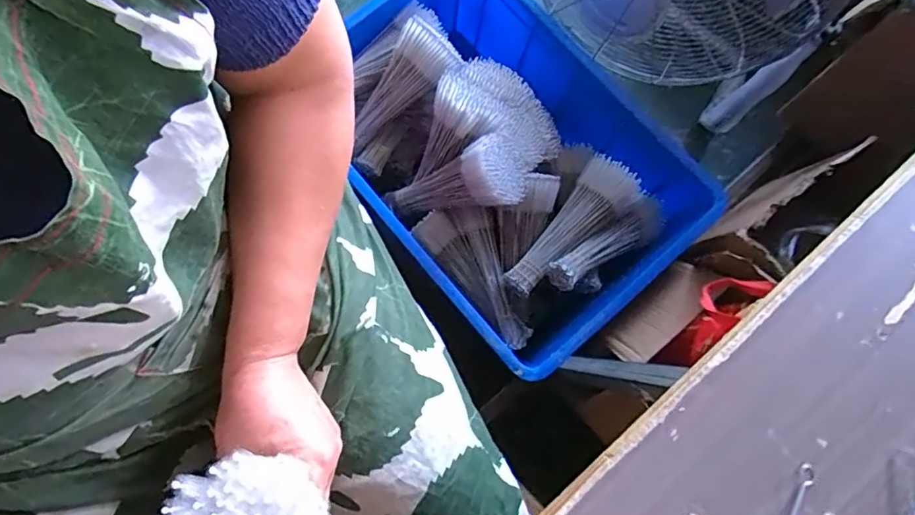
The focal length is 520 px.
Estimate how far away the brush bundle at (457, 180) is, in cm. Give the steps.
Edges: (402, 215), (515, 143)
Actual size ≈ 21.0 cm
Size in pixels = √((515 − 402)² + (215 − 143)²) = 134 px
Depth = focal length × actual size ÷ size in pixels = 520 × 21.0 ÷ 134 = 81.5 cm
